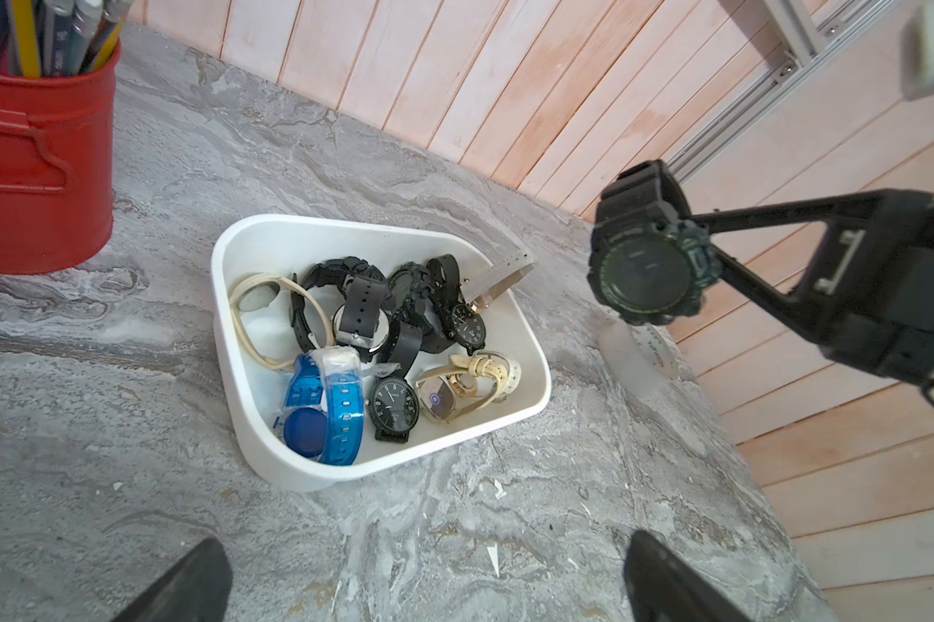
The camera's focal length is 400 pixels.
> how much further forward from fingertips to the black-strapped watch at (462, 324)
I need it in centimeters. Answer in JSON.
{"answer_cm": 24.3}
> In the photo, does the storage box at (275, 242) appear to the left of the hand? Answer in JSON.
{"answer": true}
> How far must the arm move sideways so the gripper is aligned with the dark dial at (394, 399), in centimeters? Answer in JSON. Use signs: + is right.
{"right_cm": -2.3}
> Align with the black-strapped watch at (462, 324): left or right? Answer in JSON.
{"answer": "right"}
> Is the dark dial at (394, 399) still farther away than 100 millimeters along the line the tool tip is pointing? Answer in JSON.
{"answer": true}
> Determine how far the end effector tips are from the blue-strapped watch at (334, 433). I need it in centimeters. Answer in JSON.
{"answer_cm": 11.3}
